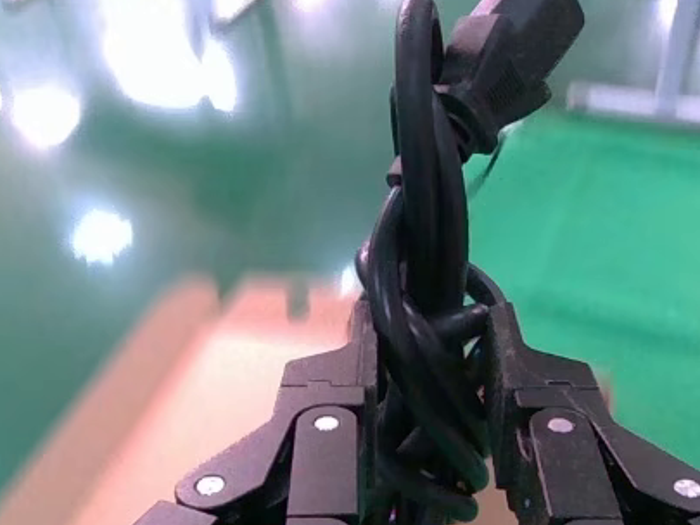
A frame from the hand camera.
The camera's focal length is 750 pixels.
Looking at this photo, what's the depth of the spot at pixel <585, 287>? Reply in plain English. In this image, the depth of the spot at pixel <585, 287> is roughly 67.4 centimeters.
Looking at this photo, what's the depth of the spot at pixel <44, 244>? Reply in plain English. In this image, the depth of the spot at pixel <44, 244> is roughly 77.1 centimeters.
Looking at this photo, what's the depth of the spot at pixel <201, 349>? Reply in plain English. In this image, the depth of the spot at pixel <201, 349> is roughly 63.9 centimeters.
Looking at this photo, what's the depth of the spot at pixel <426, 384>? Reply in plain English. In this image, the depth of the spot at pixel <426, 384> is roughly 14.8 centimeters.
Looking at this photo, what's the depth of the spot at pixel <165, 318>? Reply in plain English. In this image, the depth of the spot at pixel <165, 318> is roughly 65.8 centimeters.
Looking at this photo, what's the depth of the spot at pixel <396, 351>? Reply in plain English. In this image, the depth of the spot at pixel <396, 351> is roughly 14.8 centimeters.
